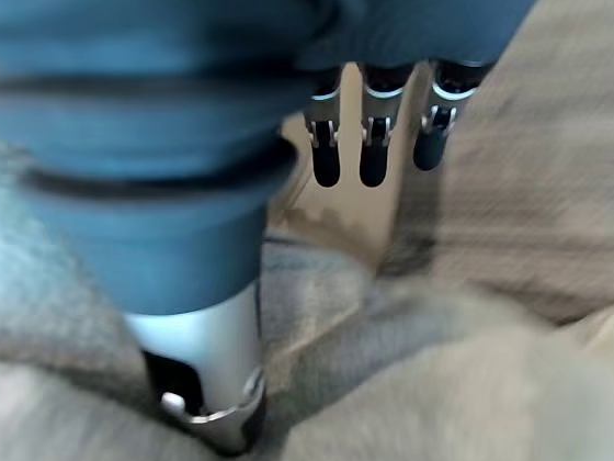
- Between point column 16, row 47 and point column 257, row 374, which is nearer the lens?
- point column 16, row 47
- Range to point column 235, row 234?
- 5 centimeters
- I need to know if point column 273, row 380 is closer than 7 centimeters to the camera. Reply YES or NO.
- NO
